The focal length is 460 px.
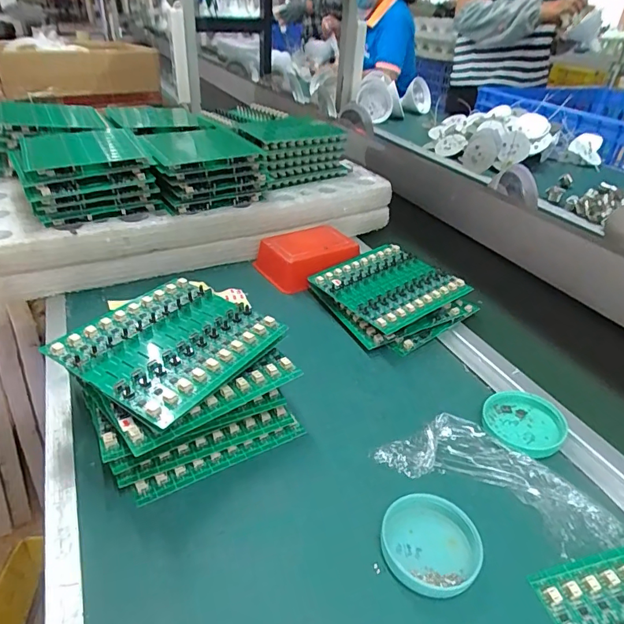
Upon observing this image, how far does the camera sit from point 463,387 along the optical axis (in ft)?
1.48

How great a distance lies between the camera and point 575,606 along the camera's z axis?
0.28 m

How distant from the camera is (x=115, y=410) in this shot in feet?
1.07

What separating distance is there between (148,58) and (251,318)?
1.29 meters

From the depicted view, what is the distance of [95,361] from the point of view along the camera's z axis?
0.34 meters

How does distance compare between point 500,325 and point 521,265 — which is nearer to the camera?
point 500,325

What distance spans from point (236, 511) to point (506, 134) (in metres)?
1.12

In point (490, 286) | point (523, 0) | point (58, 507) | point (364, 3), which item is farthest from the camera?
point (364, 3)

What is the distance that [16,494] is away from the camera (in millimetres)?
1015

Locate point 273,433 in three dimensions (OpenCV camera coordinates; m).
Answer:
(-0.032, 0.101, 0.378)

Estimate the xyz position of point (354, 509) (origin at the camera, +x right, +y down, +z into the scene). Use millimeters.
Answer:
(31, 142, 328)

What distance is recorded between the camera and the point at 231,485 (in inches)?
13.47

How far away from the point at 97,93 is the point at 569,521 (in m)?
1.46

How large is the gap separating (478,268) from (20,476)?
40.47 inches

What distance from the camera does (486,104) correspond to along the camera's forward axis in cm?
158.5

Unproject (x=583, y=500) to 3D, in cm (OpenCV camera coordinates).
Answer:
(20.1, 13.9, 33.7)

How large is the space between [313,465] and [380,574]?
3.69 inches

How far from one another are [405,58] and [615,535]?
224.2cm

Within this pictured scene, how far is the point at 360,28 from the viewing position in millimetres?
1490

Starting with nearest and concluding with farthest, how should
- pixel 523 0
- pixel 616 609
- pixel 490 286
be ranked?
1. pixel 616 609
2. pixel 490 286
3. pixel 523 0

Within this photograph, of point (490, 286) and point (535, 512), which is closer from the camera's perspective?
point (535, 512)

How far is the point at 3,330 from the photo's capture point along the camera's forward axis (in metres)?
0.82

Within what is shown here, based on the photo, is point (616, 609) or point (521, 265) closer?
point (616, 609)
